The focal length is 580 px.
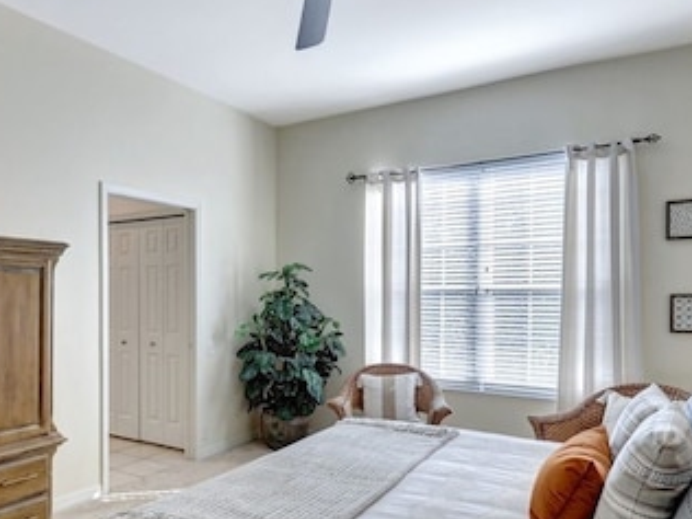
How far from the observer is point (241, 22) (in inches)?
135

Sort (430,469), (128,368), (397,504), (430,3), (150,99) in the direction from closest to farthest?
1. (397,504)
2. (430,469)
3. (430,3)
4. (150,99)
5. (128,368)

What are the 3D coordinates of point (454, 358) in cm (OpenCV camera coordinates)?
(81, 80, 474)

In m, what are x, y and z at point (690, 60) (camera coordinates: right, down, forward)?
(2.13, -1.25, 4.21)

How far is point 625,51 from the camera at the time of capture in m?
4.26

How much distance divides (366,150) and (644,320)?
2.44 metres

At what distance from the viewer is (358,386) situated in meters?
4.31

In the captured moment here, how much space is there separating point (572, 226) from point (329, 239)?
1.94 metres

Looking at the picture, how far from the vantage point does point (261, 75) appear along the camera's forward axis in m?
4.28

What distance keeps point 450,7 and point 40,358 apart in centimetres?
292

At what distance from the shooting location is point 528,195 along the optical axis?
15.0 feet

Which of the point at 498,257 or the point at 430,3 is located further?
the point at 498,257

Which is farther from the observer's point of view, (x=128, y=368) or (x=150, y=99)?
(x=128, y=368)

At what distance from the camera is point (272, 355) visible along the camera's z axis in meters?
4.69

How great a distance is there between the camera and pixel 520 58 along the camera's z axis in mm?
4260

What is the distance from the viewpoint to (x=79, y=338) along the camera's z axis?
3471mm

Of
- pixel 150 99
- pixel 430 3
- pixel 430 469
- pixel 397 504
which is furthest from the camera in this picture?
pixel 150 99

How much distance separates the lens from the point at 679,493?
1.46m

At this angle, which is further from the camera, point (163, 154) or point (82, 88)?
point (163, 154)

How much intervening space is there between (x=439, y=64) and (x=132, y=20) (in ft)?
6.91

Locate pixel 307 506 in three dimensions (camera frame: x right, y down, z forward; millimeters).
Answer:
(-135, 801, 1819)

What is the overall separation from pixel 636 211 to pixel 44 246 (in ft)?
12.2

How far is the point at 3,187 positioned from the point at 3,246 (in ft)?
2.51
